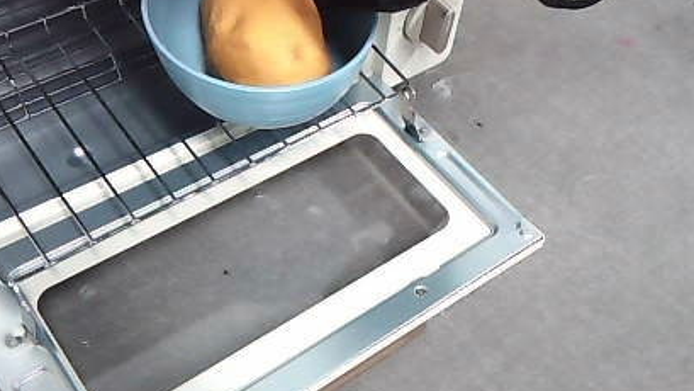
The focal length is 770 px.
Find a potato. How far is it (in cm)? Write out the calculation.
Location: (263, 22)
Edge pixels: (205, 36), (317, 11)
Size in the image = √((317 − 205)² + (36 − 11)²) = 115 px
Physical size ≈ 6.1 cm
Distance = focal length × physical size / size in the image = 770 × 6.1 / 115 = 40.8 cm
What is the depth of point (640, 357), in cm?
45.6
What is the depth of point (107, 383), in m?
0.420
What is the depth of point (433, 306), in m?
0.418
